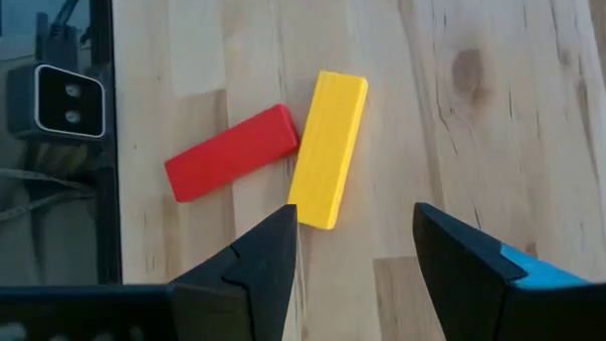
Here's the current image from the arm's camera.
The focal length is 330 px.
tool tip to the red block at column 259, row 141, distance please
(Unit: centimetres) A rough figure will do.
11 cm
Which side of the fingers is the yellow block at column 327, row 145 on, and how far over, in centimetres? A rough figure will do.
1 cm left
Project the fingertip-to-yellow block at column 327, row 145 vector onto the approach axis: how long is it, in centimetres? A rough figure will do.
9 cm
